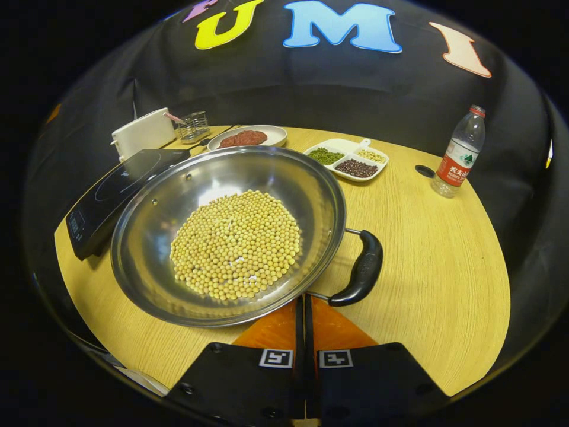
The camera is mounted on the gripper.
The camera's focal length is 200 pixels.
> Work out whether pixel (180, 231) or pixel (218, 181) is the more distant one.
pixel (218, 181)
> If I'm looking through this camera, how far away is pixel (269, 274)? Report lengths in metres.
0.190
> What's the distance to pixel (431, 265) from the camera position? Report lengths in metres.
0.183
> Say the depth of pixel (364, 156). Report lengths in metres.
0.383
> what's the real distance pixel (154, 270) to pixel (180, 231)
Report lengths in metres.
0.073
> Distance of pixel (154, 270) from the lens? Report lengths in metres.
0.180
> Checking: how far is pixel (379, 298) from my camera right now? Report lengths in metres.
0.168
